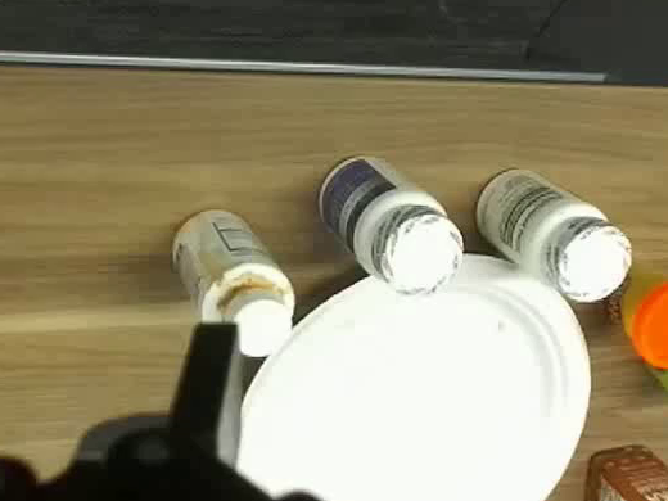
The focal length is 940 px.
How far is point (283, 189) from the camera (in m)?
0.480
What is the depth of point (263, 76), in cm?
45.6
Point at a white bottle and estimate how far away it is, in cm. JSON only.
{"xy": [237, 281], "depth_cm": 40.4}
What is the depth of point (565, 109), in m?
0.512
